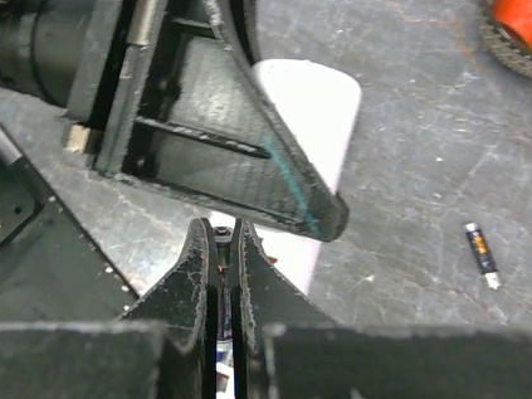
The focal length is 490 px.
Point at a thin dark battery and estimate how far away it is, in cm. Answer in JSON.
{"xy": [483, 259], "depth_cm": 31.1}
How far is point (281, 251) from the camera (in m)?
0.183
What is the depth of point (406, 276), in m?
0.324
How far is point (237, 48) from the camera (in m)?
0.175
